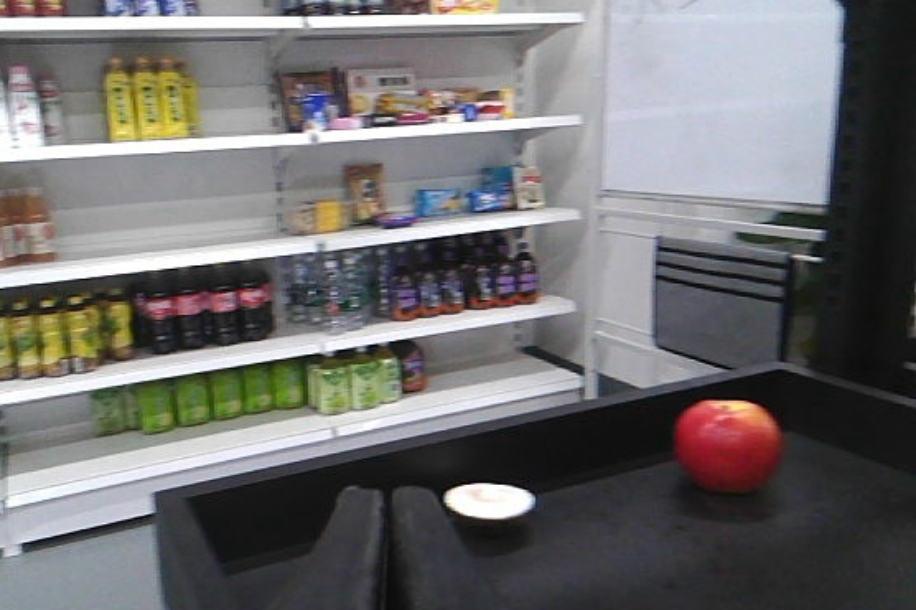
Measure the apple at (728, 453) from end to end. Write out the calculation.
Real span ≈ 8.6 cm
Endpoints: (728, 401), (728, 492)
Apparent span = 492 − 401 = 91 px
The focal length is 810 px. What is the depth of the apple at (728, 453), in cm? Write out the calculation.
Distance = focal length × real span ÷ apparent span = 810 × 8.6 ÷ 91 = 76.5 cm
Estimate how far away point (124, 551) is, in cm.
213.3
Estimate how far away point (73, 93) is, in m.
2.294
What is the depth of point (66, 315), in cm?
219.6
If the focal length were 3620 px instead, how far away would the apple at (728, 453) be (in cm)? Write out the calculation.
Distance = focal length × real span ÷ apparent span = 3620 × 8.6 ÷ 91 = 342.1 cm
